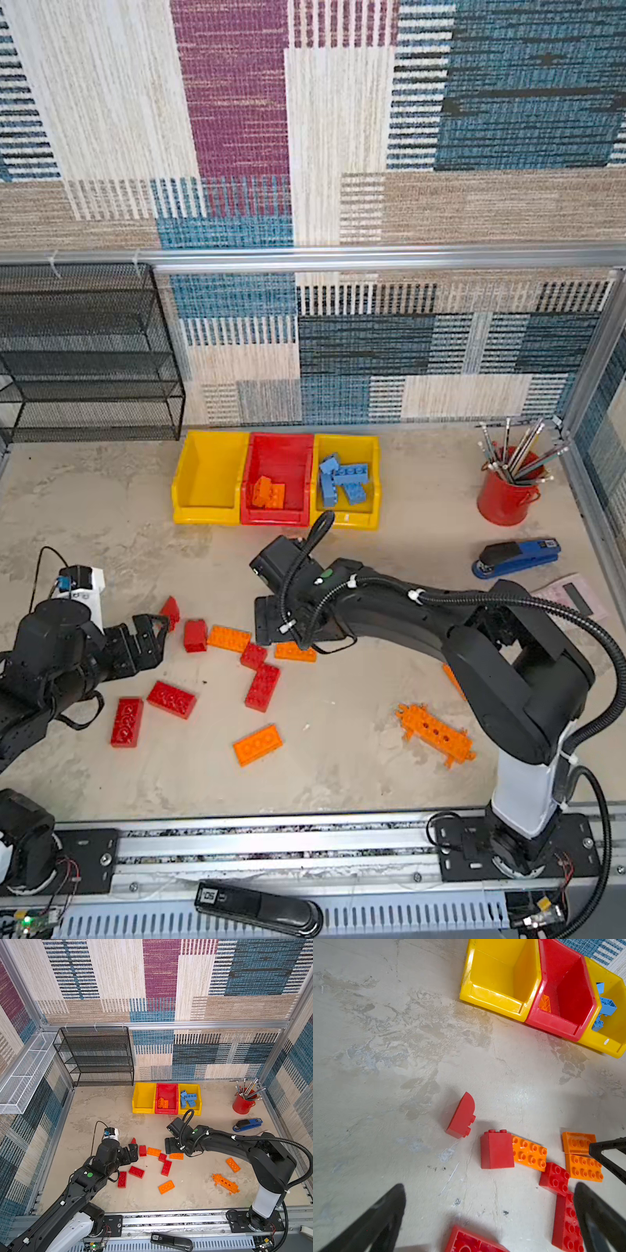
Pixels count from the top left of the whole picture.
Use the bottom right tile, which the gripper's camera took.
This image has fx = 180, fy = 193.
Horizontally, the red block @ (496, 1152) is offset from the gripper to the right.
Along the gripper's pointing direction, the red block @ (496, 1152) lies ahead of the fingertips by 9.5 centimetres.
